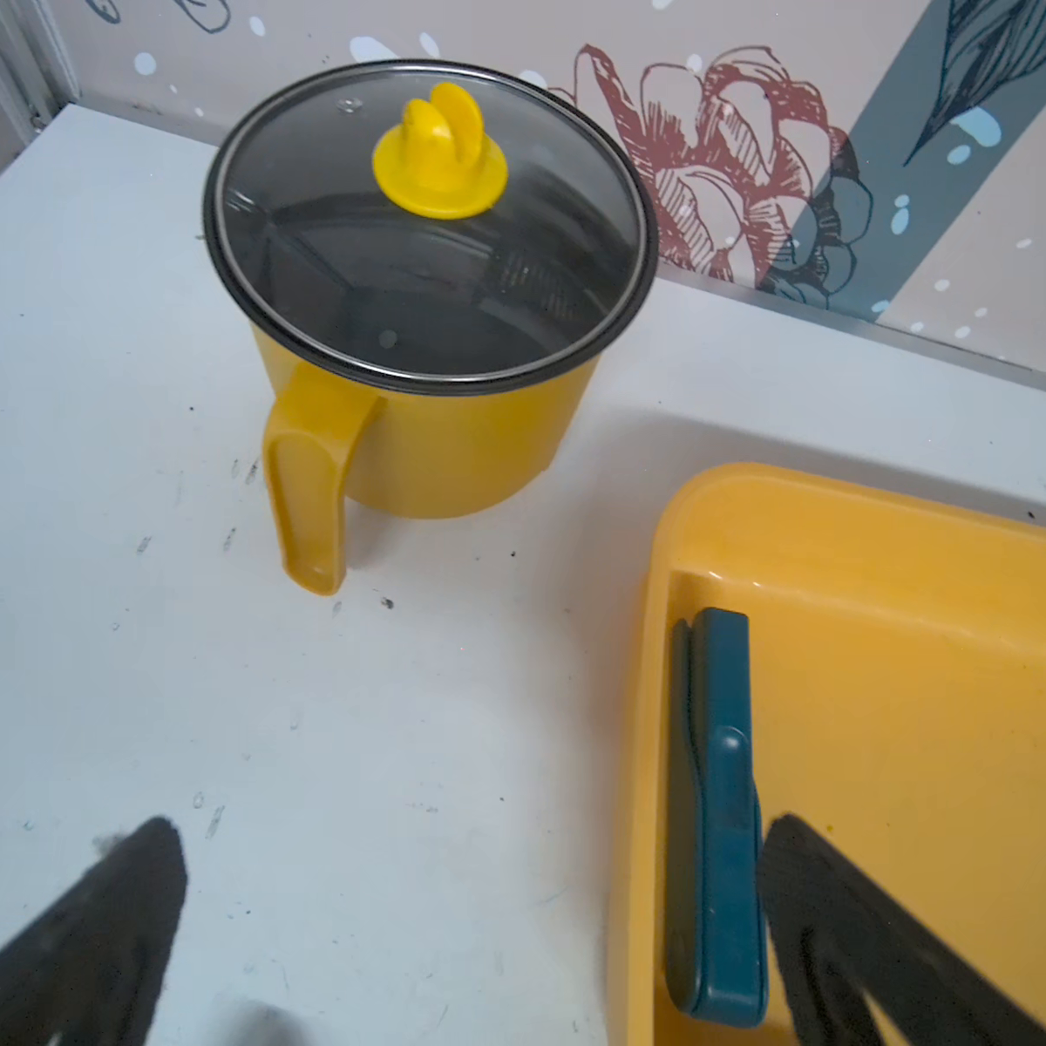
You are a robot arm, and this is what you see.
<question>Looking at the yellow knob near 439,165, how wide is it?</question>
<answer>40 millimeters</answer>
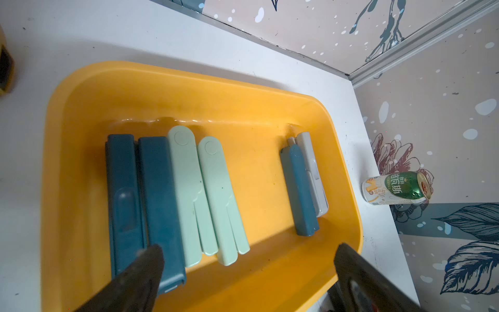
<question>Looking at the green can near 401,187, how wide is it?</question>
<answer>64 millimeters</answer>
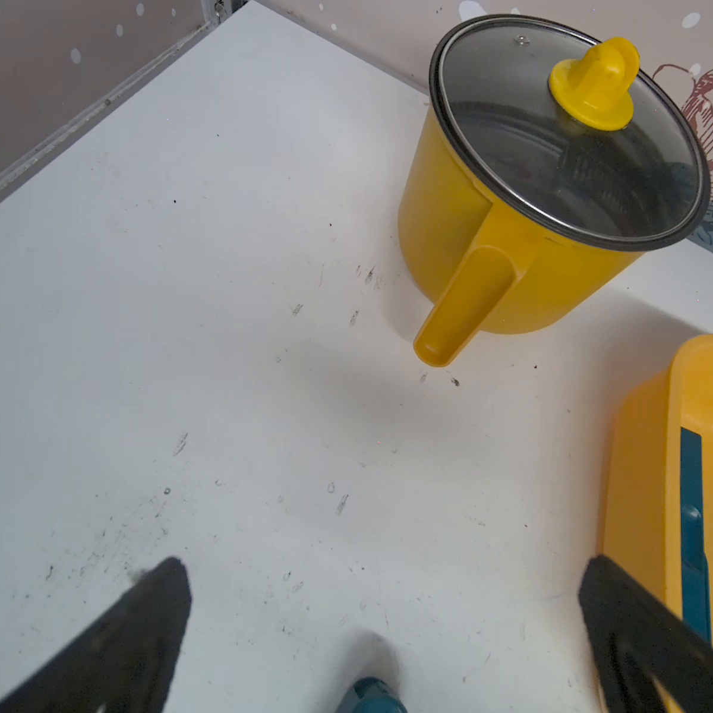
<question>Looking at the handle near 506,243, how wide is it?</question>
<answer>26 millimeters</answer>
